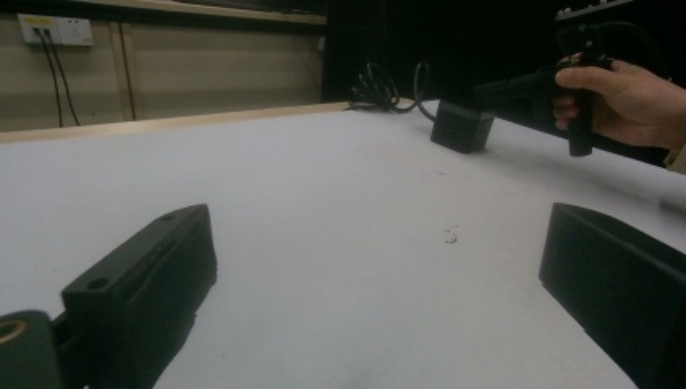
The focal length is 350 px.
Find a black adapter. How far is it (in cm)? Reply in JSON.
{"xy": [460, 132], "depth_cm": 44.3}
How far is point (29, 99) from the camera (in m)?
1.110
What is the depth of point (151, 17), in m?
1.179
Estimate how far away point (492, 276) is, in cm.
23.9
